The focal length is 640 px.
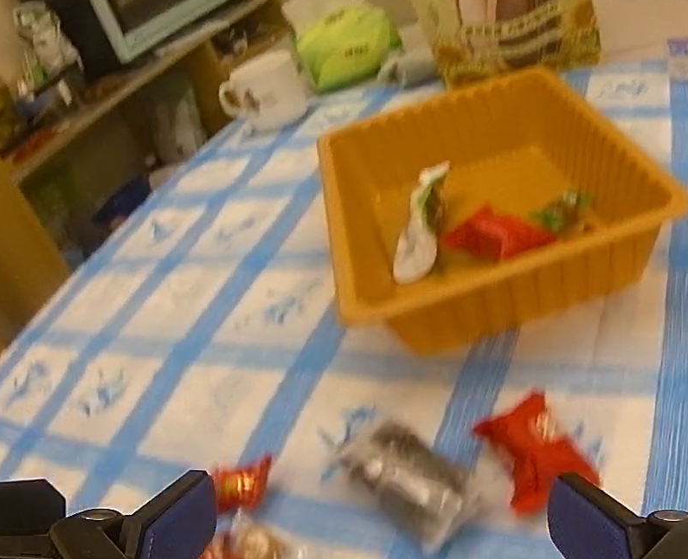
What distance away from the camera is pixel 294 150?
74.5 cm

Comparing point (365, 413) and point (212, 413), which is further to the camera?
point (212, 413)

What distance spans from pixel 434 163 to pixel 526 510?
1.171ft

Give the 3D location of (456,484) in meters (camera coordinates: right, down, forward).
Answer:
(0.054, 0.098, 0.298)

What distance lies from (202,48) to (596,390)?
130.3cm

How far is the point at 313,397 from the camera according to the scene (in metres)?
0.409

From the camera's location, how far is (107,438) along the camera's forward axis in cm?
45.0

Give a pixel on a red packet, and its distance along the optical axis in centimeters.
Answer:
(536, 447), 29.3 centimeters

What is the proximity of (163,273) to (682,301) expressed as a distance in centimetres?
46.6

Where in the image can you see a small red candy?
(240,484)

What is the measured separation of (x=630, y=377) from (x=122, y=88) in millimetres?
1156

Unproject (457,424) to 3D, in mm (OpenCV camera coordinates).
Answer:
(63, 81, 352)

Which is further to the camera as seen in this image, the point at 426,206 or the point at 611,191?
the point at 426,206

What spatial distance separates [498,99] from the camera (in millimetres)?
549

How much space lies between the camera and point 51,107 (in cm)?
121.2

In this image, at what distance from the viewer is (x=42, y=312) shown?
26.03 inches

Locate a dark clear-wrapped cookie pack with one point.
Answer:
(407,482)

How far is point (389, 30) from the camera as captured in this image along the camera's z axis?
0.842m

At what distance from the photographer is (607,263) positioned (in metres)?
0.361

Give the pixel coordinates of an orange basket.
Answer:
(359,214)

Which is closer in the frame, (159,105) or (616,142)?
(616,142)
